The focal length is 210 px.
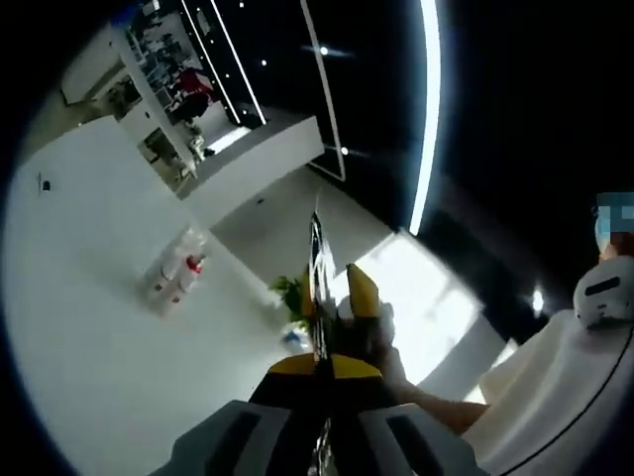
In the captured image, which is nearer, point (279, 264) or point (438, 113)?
point (438, 113)

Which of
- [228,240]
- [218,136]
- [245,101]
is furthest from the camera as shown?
[218,136]

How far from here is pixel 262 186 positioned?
2774mm

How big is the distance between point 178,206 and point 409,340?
8.329ft

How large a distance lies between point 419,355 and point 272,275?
219.4 cm

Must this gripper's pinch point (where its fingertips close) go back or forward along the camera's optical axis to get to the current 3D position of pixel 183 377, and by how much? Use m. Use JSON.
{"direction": "forward", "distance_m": 0.145}

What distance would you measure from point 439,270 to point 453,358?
47.66 inches

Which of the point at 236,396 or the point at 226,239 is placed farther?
the point at 226,239

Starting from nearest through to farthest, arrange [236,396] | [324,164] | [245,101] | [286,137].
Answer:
[236,396] → [286,137] → [324,164] → [245,101]

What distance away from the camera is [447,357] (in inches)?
80.42

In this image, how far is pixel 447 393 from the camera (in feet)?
5.97

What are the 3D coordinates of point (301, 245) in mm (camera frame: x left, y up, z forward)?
(361, 207, 3037)

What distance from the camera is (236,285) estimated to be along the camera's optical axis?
0.99m

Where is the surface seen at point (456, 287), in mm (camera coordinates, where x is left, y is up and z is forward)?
(-1764, -371, 2446)

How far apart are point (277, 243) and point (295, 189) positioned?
3.708 feet

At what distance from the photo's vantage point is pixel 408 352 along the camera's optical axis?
2166 millimetres

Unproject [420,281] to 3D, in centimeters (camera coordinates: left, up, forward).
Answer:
(-124.7, -28.3, 257.8)

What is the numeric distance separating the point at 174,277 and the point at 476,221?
2754 mm

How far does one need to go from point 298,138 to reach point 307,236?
1464 millimetres

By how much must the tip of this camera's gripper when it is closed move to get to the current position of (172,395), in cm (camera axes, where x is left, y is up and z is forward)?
(24.3, -16.6, 8.9)

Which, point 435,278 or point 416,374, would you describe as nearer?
point 416,374

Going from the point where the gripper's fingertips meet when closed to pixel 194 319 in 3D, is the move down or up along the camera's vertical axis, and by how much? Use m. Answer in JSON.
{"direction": "down", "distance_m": 0.102}

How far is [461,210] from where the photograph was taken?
214.4cm

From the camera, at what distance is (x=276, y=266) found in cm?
291.9

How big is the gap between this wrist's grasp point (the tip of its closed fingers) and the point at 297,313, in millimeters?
1056

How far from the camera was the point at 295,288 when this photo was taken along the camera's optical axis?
1208mm

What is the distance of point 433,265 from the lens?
265.0 centimetres
